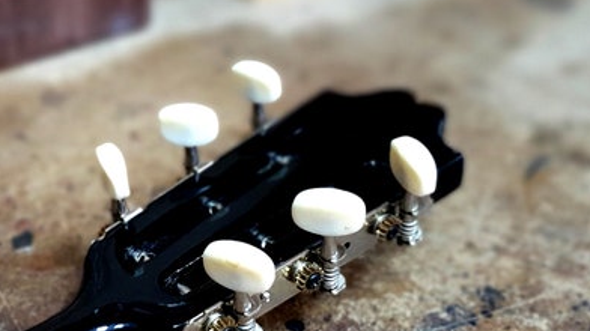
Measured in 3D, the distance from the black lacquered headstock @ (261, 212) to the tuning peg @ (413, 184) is 2 inches.
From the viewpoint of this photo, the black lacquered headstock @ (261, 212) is 18 inches away.
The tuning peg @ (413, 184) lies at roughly 17 inches from the camera.
